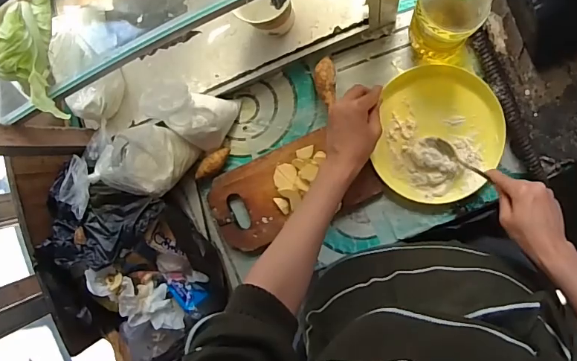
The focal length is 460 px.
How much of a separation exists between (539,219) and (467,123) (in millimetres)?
178

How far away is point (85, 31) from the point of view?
1.982 feet

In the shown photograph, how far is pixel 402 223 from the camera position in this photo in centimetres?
60.9

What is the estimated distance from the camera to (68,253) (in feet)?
1.76

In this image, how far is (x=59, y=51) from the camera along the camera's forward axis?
58.4cm

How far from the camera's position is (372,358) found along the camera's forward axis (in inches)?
11.69

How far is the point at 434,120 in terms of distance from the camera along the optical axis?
1.902 feet

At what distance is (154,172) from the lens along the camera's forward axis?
59.0 centimetres

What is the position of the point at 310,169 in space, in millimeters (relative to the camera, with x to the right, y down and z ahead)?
(29, -15, 603)

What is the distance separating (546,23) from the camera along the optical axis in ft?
1.58

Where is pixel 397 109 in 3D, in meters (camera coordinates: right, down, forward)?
(0.144, -0.093, 0.587)

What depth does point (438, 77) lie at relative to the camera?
1.846ft

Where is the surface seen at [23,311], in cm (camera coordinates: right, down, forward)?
(-36.7, 19.5, 53.8)
